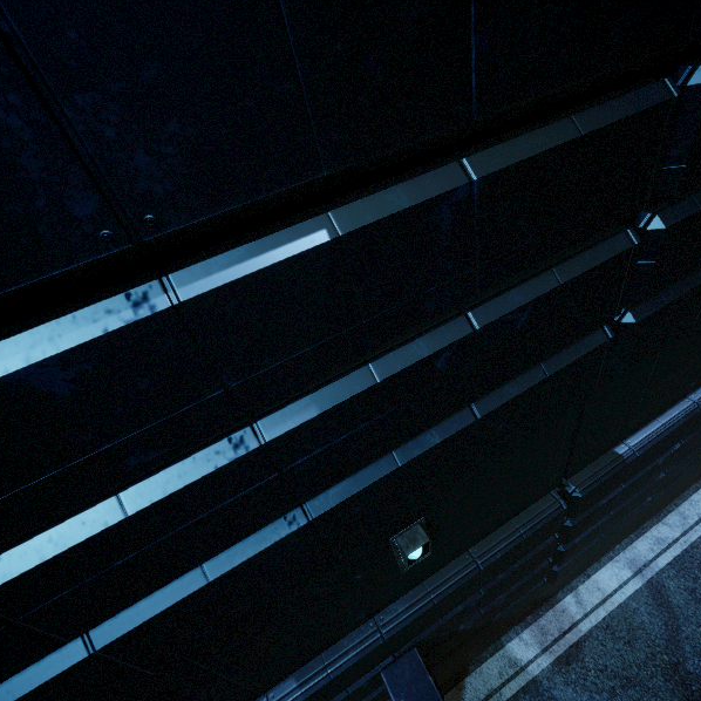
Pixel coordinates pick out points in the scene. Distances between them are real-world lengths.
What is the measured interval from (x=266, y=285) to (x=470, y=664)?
35.6 ft

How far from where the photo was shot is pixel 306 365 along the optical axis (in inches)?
77.7

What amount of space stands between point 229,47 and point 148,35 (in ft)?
0.75

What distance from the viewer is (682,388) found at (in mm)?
5662

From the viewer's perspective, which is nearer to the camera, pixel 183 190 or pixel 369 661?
pixel 183 190

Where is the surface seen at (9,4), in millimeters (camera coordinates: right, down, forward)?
(-870, -887, 966)

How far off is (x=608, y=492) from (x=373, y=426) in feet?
18.3

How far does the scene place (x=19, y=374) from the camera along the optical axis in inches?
55.7

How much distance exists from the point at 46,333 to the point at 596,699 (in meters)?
11.7

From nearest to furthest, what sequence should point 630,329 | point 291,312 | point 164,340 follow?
point 164,340, point 291,312, point 630,329

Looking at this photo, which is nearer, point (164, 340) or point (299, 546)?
point (164, 340)

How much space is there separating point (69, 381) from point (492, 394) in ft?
9.09

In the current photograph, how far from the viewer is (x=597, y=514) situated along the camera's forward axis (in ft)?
20.6

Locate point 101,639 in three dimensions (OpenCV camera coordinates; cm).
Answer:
(-155, 180, 241)

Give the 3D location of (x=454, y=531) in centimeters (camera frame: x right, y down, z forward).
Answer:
(124, 216, 450)

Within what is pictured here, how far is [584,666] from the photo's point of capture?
8.29 meters

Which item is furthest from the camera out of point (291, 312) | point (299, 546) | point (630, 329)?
point (630, 329)

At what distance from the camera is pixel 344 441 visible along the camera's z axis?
7.95 ft

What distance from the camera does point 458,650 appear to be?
6.71 m

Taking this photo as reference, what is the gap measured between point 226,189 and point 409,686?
631cm

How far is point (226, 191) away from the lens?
1.40 metres

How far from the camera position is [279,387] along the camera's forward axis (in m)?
1.97

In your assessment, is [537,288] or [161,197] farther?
[537,288]
